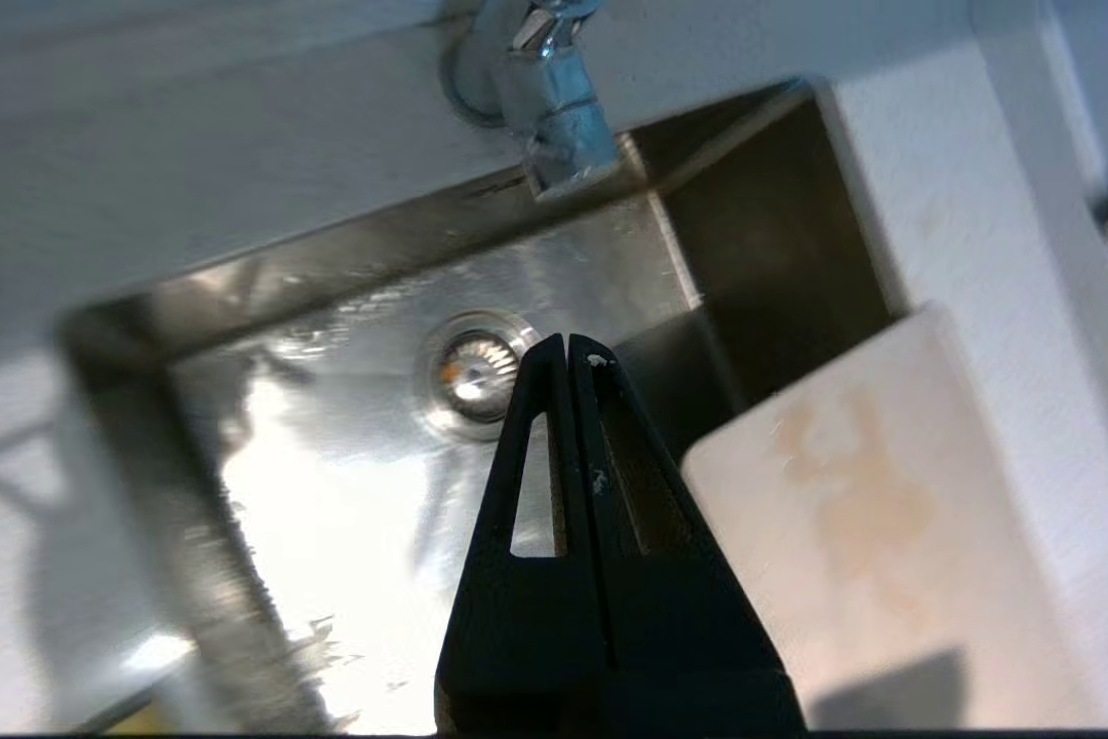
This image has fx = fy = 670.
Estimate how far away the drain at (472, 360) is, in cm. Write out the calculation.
Physical span ≈ 11.7 cm
Opposite edges: (444, 430), (493, 311)
Span in the image = √((493 − 444)² + (430 − 311)²) = 129 px
Depth = focal length × physical span ÷ span in the image = 670 × 11.7 ÷ 129 = 60.8 cm
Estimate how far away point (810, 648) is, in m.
0.437
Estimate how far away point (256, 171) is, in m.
0.362
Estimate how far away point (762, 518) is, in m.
0.427
